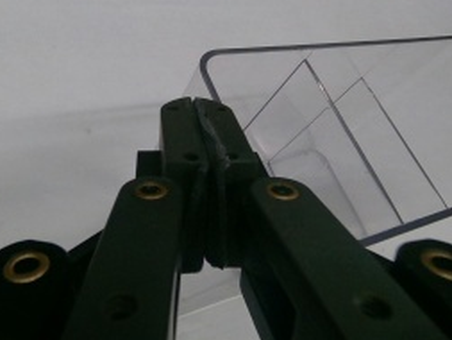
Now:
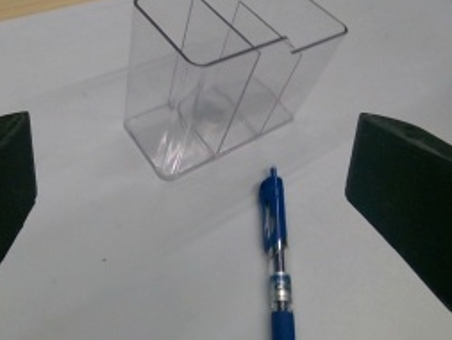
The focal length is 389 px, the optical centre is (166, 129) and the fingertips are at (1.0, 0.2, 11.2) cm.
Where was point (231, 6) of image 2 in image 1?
[346, 80]
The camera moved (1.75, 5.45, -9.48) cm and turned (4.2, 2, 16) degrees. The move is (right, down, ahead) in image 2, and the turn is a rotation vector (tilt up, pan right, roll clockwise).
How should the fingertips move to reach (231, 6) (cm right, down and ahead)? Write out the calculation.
Same point in image 1: (346, 80)
Lens distortion: small
With the camera's turn undone = (346, 80) rotated by (-4.2, -2, -16) degrees = (312, 64)
Disparity in x = 312 - 231 = 81 px
Pixels from centre = 312 - 166 = 146 px
Depth = (focal length * move right - pixels from centre * move ahead) / disparity = (389 * 1.75 - 146 * (-9.48)) / 81 = (680.75 - (-1384.08)) / 81 = 2064.83 / 81 = 25.5 cm
Right of the camera = (x - centre x) * depth / focal length = (231 - 166) * 25.5 / 389 = 4.3 cm
Down from the camera = (y - centre y) * depth / focal length = (6 - 129) * 25.5 / 389 = -8.1 cm
Offset = (right, down, depth) - fingertips = (4.3, -8.1, 25.5) - (1.0, 0.2, 11.2) = (3.3, -8.3, 14.3) cm
Between the fingers? no
